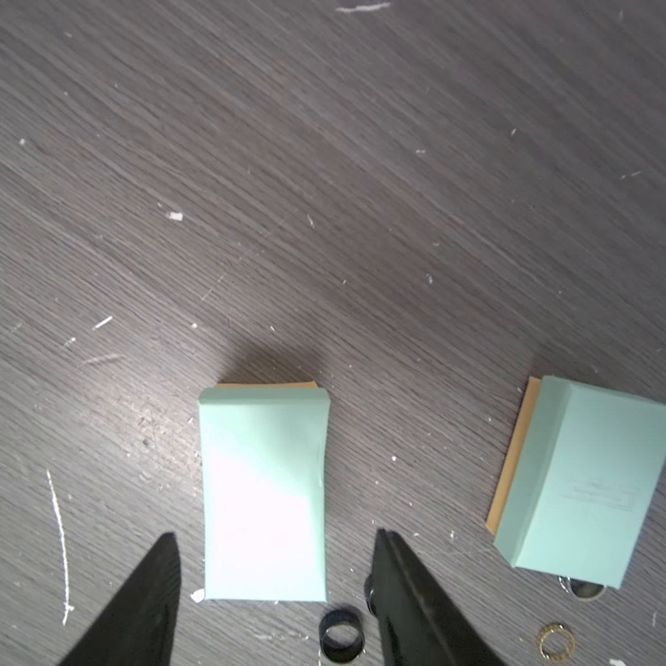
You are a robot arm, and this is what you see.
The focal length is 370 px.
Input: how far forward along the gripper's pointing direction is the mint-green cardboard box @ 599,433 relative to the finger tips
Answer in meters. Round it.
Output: 0.06 meters from the fingertips.
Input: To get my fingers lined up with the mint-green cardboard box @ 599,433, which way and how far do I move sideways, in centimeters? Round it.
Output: 13 centimeters to the right.
